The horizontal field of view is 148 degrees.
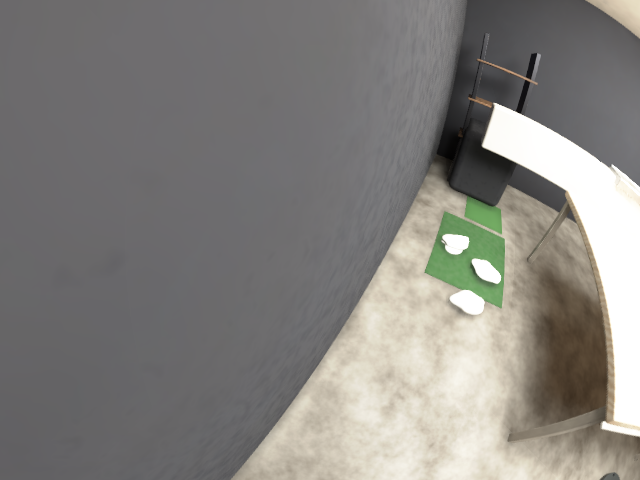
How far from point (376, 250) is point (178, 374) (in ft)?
3.525

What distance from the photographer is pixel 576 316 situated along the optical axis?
1.228m

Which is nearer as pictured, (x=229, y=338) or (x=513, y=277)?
(x=229, y=338)

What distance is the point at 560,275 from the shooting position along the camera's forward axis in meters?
1.534

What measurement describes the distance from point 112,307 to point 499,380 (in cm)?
170.3

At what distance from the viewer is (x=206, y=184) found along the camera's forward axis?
193mm

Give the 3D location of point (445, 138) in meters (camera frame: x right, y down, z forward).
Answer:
(1.599, -1.293, 2.704)

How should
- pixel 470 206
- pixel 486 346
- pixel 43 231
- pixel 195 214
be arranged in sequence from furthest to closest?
pixel 470 206, pixel 486 346, pixel 195 214, pixel 43 231

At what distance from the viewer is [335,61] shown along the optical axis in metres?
0.266

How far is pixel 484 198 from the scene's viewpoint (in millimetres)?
2108

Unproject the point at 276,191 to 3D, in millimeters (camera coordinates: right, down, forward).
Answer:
(-52, -58, 289)

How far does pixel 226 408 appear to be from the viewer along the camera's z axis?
401mm

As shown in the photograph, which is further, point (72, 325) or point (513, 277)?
point (513, 277)

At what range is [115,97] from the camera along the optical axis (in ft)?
0.307

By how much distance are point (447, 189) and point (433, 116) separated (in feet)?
3.872

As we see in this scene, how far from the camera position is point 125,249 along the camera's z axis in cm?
14.3

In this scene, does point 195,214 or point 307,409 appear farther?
point 307,409

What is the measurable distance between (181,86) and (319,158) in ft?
0.772

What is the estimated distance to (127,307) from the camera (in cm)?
15.7

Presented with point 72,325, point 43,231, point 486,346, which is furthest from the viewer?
point 486,346

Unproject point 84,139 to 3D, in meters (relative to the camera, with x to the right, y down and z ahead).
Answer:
(-0.135, -0.058, 0.088)

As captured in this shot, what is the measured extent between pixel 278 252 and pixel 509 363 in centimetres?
162.8

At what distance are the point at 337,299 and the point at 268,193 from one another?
652 millimetres
